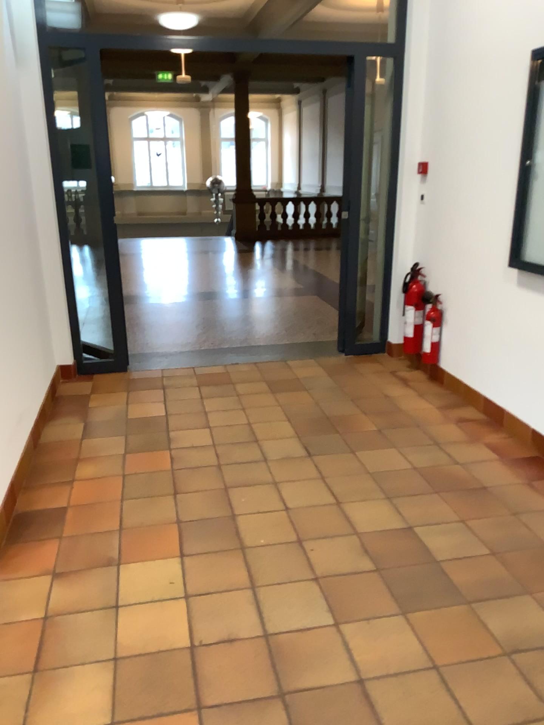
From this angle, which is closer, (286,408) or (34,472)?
(34,472)

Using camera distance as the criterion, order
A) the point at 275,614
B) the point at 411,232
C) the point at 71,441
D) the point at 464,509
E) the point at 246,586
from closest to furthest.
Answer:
the point at 275,614, the point at 246,586, the point at 464,509, the point at 71,441, the point at 411,232

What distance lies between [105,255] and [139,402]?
3.81 feet

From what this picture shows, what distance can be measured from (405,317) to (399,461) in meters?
1.70

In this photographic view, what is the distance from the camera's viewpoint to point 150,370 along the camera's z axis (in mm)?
4656

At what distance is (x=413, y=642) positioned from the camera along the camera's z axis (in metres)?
2.01

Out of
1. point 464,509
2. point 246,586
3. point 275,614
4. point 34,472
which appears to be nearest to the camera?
point 275,614

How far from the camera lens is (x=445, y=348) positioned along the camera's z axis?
14.4ft

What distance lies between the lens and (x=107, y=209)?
4.35 metres

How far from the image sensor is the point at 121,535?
8.46ft

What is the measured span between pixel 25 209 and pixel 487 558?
298 centimetres

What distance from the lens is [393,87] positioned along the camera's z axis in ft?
14.7

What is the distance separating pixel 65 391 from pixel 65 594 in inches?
86.3

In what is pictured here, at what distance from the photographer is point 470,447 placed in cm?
339

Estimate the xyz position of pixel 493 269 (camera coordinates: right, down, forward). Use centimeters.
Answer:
(134, -52, 361)

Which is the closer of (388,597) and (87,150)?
(388,597)

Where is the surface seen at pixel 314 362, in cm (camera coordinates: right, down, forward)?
(35, 6, 485)

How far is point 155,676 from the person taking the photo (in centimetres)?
186

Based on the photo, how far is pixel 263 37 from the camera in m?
4.16

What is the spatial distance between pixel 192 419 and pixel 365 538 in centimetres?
156

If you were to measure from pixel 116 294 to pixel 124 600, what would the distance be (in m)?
2.83

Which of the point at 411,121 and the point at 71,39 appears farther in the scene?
the point at 411,121

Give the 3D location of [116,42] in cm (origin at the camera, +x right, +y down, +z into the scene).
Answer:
(-103, -208, 398)
